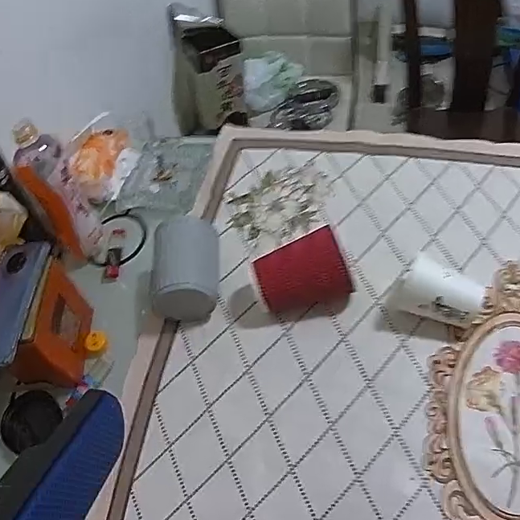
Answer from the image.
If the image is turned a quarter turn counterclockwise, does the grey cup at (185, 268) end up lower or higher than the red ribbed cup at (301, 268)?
Lower.
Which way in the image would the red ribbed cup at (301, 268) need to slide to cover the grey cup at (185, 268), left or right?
Left.
